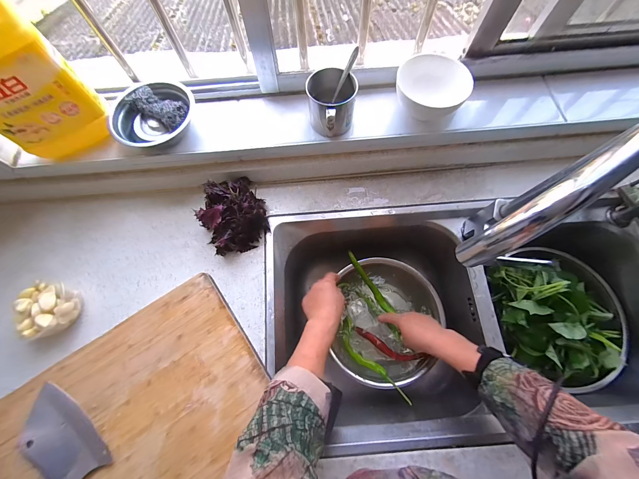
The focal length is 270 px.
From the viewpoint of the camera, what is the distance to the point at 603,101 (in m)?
0.655

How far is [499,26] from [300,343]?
2.006 ft

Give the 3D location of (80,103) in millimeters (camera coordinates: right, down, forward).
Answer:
(-383, -218, 436)

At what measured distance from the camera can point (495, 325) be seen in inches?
19.24

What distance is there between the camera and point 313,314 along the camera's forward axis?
0.469 meters

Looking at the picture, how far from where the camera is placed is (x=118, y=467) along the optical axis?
1.282 feet

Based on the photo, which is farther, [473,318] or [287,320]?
[287,320]

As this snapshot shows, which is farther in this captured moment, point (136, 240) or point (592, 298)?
point (592, 298)

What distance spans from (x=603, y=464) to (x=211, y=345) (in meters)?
0.477

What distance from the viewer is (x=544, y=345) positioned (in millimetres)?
525

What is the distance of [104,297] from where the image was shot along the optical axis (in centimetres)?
48.5

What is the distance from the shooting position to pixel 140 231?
0.538 meters

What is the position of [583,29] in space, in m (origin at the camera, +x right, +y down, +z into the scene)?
(0.463, -0.368, 0.477)

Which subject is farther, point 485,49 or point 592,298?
point 592,298

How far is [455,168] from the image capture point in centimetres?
56.6

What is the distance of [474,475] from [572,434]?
18.5cm

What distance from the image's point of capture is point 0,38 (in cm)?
34.3

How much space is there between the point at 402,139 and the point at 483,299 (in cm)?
33.3

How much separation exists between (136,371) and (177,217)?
0.912ft

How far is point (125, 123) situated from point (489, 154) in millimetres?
693

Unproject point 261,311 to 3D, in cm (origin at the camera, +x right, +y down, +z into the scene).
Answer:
(-10.1, 12.5, 47.5)
